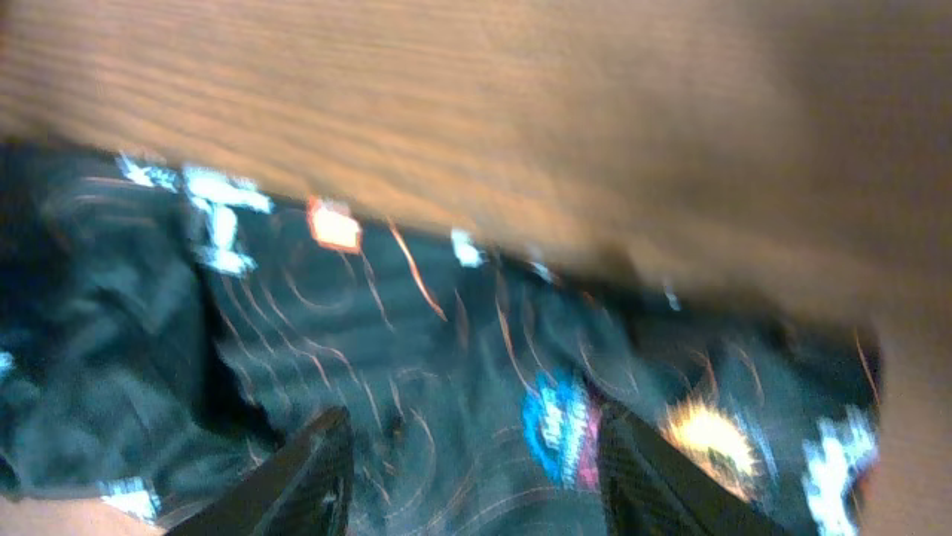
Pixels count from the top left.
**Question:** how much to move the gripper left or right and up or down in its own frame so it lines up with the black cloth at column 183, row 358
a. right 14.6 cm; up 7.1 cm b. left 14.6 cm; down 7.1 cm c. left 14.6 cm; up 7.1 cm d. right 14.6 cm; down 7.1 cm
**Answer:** b

